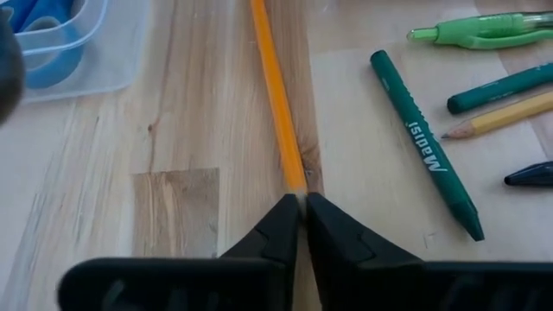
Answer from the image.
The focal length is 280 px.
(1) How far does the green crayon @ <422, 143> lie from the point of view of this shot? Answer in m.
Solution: Roughly 0.111m from the viewpoint.
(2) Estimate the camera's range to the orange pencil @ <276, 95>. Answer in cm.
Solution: It's roughly 13.0cm from the lens.
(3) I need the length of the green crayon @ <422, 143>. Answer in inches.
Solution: That's around 3.5in.
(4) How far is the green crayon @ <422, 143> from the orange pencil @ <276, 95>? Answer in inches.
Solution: ~2.6in
